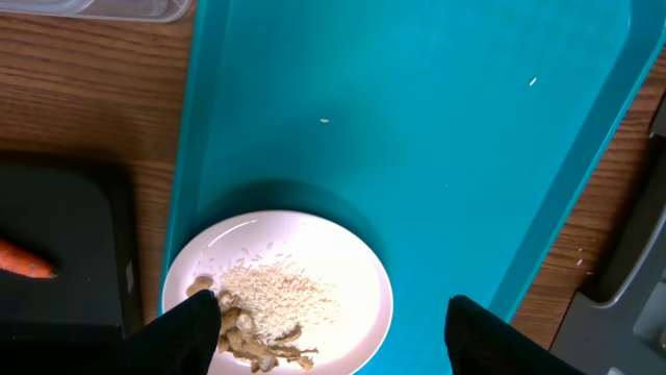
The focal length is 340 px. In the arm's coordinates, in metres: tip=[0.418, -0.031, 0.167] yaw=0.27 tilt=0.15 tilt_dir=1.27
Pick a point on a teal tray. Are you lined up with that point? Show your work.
Teal tray: at (470, 93)
Spot straight below the gripper: (314, 160)
Error right in the picture ≈ 0.113 m
Error up in the picture ≈ 0.051 m
Picture right, in the arm's axes = (cos(yaw), sin(yaw)) = (cos(0.27), sin(0.27)) = (0.964, 0.267)
Picture up, in the arm's axes = (-sin(yaw), cos(yaw)) = (-0.267, 0.964)
Move = error right × picture right + error up × picture up = 0.113 × (0.964, 0.267) + 0.051 × (-0.267, 0.964) = (0.095, 0.079) m
New position = tip + move = (0.418, -0.031) + (0.095, 0.079) = (0.513, 0.048) m
Distance to move = √(0.095² + 0.079²) = 0.124 m
Lined up (within 0.02 m)? 0.124 ≥ 0.02, so no
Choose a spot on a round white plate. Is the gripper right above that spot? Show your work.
Round white plate: at (274, 234)
Spot straight below the gripper: (314, 160)
Error right in the picture ≈ -0.032 m
Error up in the picture ≈ -0.056 m
Picture right, in the arm's axes = (cos(yaw), sin(yaw)) = (cos(0.27), sin(0.27)) = (0.964, 0.267)
Picture up, in the arm's axes = (-sin(yaw), cos(yaw)) = (-0.267, 0.964)
Move = error right × picture right + error up × picture up = -0.032 × (0.964, 0.267) + (-0.056) × (-0.267, 0.964) = (-0.016, -0.063) m
New position = tip + move = (0.418, -0.031) + (-0.016, -0.063) = (0.402, -0.094) m
Distance to move = √((-0.016)² + (-0.063)²) = 0.065 m
Lined up (within 0.02 m)? 0.065 ≥ 0.02, so no
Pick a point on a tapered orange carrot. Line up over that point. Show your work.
Tapered orange carrot: at (19, 261)
Spot straight below the gripper: (314, 160)
Error right in the picture ≈ -0.221 m
Error up in the picture ≈ -0.073 m
Picture right, in the arm's axes = (cos(yaw), sin(yaw)) = (cos(0.27), sin(0.27)) = (0.964, 0.267)
Picture up, in the arm's axes = (-sin(yaw), cos(yaw)) = (-0.267, 0.964)
Move = error right × picture right + error up × picture up = -0.221 × (0.964, 0.267) + (-0.073) × (-0.267, 0.964) = (-0.194, -0.129) m
New position = tip + move = (0.418, -0.031) + (-0.194, -0.129) = (0.224, -0.160) m
Distance to move = √((-0.194)² + (-0.129)²) = 0.233 m
Already lined up (within 0.02 m)? 0.233 ≥ 0.02, so no
